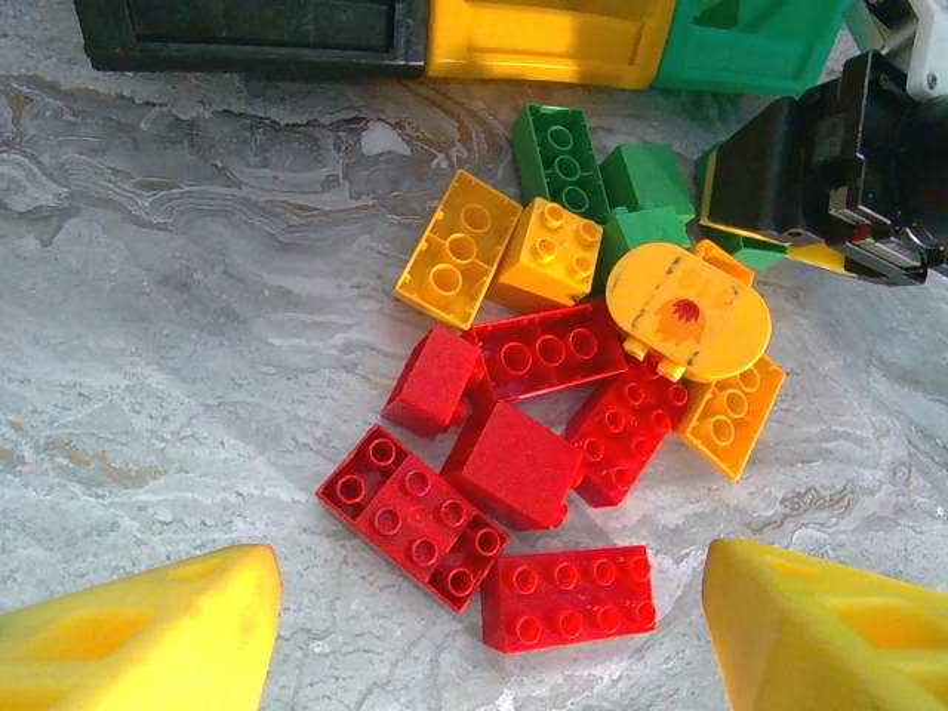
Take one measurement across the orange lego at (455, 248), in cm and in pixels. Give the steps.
Physical size ≈ 3.1 cm
Endpoints: (426, 232), (495, 269)
Size in pixels = √((495 - 426)² + (269 - 232)²) = 78 px
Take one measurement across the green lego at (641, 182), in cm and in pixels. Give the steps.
Physical size ≈ 3.8 cm
Endpoints: (605, 182), (686, 182)
Size in pixels = 686 - 605 = 81 px
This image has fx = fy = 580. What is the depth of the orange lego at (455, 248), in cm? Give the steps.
Distance from the camera = focal length × physical size / size in pixels = 580 × 3.1 / 78 = 23.1 cm
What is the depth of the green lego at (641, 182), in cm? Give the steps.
Distance from the camera = focal length × physical size / size in pixels = 580 × 3.8 / 81 = 27.2 cm
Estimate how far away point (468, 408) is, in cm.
22.6
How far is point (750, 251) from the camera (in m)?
0.287
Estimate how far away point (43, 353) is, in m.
0.189
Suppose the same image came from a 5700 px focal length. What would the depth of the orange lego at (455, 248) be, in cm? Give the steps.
Distance from the camera = focal length × physical size / size in pixels = 5700 × 3.1 / 78 = 226.5 cm
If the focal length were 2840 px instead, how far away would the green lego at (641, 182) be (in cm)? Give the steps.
Distance from the camera = focal length × physical size / size in pixels = 2840 × 3.8 / 81 = 133.2 cm
